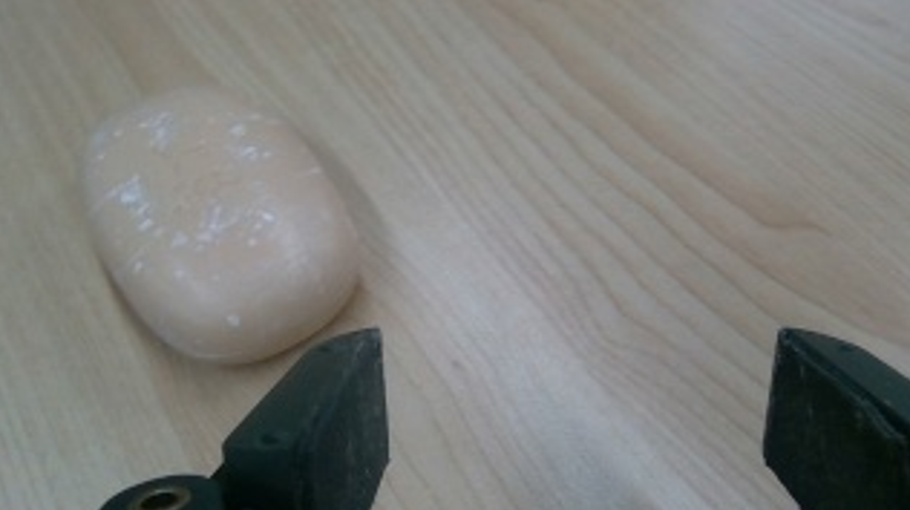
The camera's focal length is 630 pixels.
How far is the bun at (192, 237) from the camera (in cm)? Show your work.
Actual size: about 5.7 cm
Endpoints: (113, 283), (320, 164)
Apparent size = sqrt((320 - 113)^2 + (283 - 164)^2) = 239 px
Depth = focal length * actual size / apparent size = 630 * 5.7 / 239 = 15.0 cm
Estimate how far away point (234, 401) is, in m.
0.153
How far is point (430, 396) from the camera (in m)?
0.154
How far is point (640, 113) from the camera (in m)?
0.202
